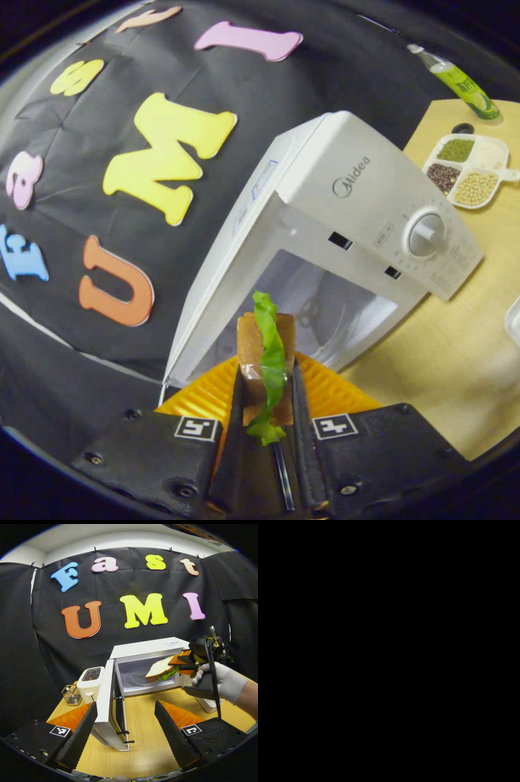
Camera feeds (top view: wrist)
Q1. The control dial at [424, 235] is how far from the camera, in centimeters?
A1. About 14.6 centimeters

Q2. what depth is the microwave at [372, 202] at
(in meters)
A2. About 0.138 meters

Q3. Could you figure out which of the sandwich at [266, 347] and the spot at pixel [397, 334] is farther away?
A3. The spot at pixel [397, 334]

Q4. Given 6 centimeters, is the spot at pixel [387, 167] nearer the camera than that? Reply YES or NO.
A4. NO

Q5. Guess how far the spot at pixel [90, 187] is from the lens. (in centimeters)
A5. About 51.7 centimeters

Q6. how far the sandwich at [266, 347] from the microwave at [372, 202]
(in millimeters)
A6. About 123 millimeters

